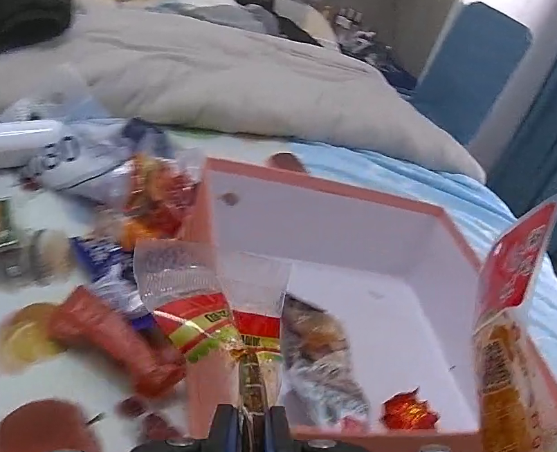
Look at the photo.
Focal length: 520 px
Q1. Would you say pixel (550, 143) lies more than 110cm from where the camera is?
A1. yep

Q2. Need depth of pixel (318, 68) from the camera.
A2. 117.8cm

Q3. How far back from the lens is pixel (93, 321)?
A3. 43.3cm

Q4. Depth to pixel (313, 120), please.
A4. 93.4cm

